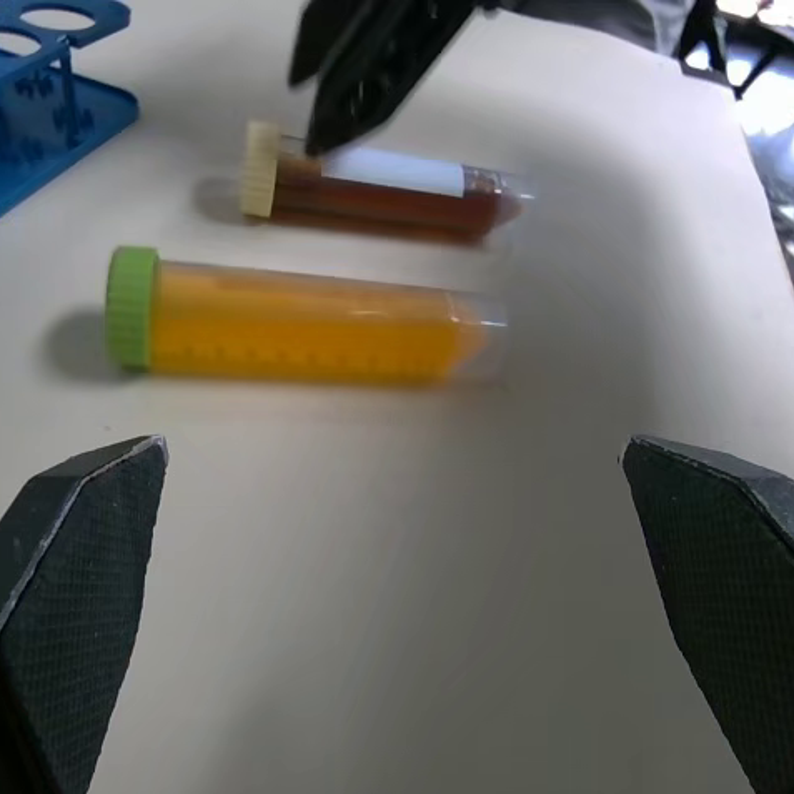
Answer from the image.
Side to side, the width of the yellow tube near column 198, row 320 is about 1.2 in.
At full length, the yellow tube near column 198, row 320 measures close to 4.9 in.
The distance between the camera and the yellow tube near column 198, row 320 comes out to 7.3 in.
